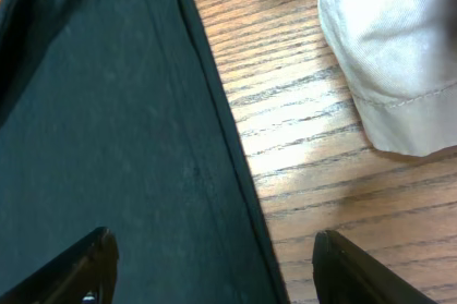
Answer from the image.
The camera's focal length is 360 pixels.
lateral correction for the black garment seen at (77,137) = left
depth at the black garment seen at (77,137) (centimeters) = 19.8
